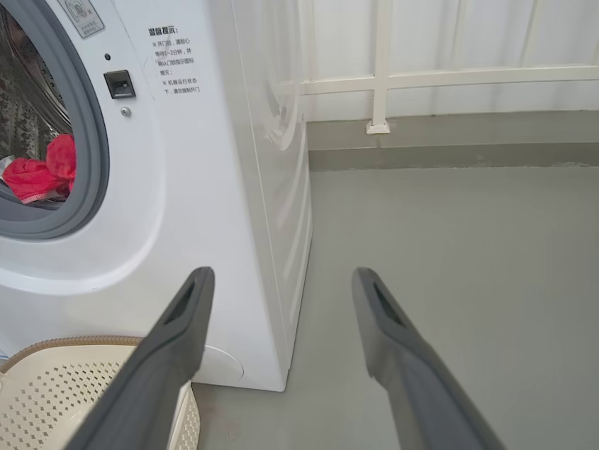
Input: depth of the white railing at (492, 76)
I need it in meters. Roughly is fine. Answer in a sentence.
Output: The white railing at (492, 76) is at a depth of 1.11 m.
Input: Looking at this photo, is the surface at (34, 87) or the surface at (281, 117) farther from where the picture was taken? Answer in a sentence.
Output: As for the surface at (34, 87) and the surface at (281, 117), the farther away is the surface at (34, 87).
Input: What's the distance from my viewpoint to the surface at (191, 125)? I need it in meters. Roughly is fine. Answer in a sentence.
Output: The surface at (191, 125) is at a depth of 0.28 m.
Input: Is it the surface at (417, 126) or the surface at (129, 317) that's farther from the camera? Answer in a sentence.
Output: Seen from the camera, of the surface at (417, 126) and the surface at (129, 317) the further one is the surface at (417, 126).
Input: Range to the surface at (390, 442)? I need it in meters. Roughly is fine. Answer in a sentence.
Output: The surface at (390, 442) lies at roughly 0.47 m from the camera.
Input: What's the depth of the surface at (93, 96) in this frame? I need it in meters. Roughly is fine. Answer in a sentence.
Output: The z-distance from the camera to the surface at (93, 96) is 0.30 m.
